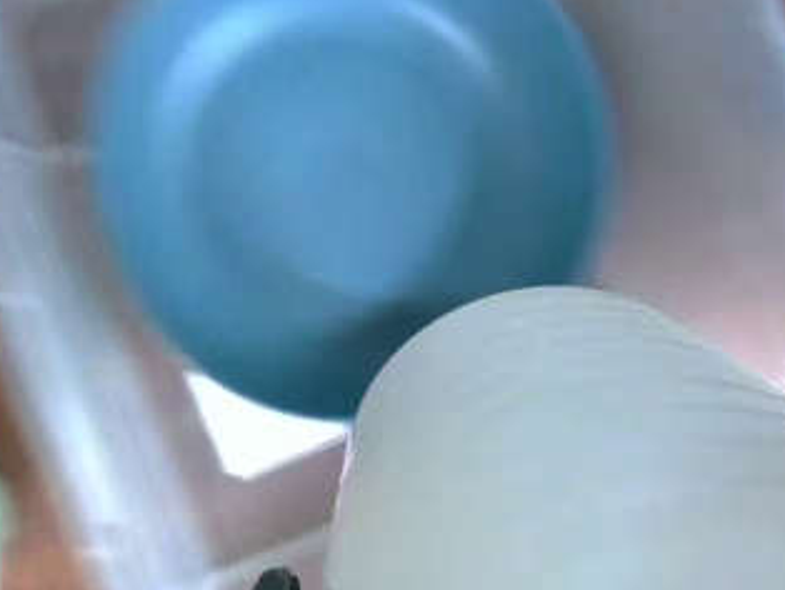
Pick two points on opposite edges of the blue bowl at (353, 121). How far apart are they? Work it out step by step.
True size ~ 20.1 cm
Edges: (126, 269), (559, 6)
Size in the image = sqrt((559 - 126)**2 + (269 - 6)**2) = 507 px
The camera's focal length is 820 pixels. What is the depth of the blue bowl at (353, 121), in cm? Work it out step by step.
Distance = focal length * true size / size in the image = 820 * 20.1 / 507 = 32.5 cm
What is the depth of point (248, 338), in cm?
34.7
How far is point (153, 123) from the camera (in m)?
0.337
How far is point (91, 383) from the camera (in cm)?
37.7
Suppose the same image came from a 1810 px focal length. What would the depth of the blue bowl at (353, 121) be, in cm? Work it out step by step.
Distance = focal length * true size / size in the image = 1810 * 20.1 / 507 = 71.8 cm
